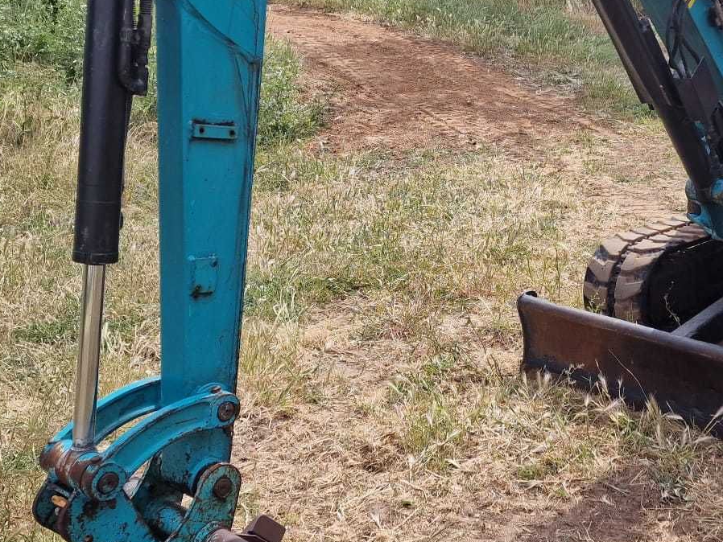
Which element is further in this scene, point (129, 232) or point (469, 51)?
point (469, 51)

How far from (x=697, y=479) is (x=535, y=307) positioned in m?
1.13

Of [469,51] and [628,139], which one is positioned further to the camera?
[469,51]

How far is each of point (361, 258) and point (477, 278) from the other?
740 mm

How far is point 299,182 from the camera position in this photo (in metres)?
8.48

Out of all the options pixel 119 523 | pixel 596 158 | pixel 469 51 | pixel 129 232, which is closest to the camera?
pixel 119 523

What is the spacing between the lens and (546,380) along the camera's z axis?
4869 millimetres

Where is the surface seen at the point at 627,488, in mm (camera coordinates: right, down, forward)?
(977, 801, 4095)

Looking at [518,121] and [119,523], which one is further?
[518,121]

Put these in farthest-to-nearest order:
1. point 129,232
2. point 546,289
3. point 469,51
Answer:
point 469,51 > point 129,232 > point 546,289

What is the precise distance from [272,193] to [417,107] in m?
2.69

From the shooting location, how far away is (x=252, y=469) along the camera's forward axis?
172 inches

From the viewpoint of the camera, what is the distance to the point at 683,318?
210 inches

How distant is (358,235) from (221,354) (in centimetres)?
391

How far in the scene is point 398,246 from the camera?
6736mm

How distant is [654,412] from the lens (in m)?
4.44

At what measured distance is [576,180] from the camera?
27.5ft

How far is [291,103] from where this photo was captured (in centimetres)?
1012

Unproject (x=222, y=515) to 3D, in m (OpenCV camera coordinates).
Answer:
(-0.34, 0.62, 3.00)

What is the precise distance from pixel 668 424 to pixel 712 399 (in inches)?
7.9

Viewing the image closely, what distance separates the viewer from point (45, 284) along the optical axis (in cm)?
619

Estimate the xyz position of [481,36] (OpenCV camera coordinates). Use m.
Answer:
(1.37, -2.70, 12.84)

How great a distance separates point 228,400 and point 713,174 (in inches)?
92.5
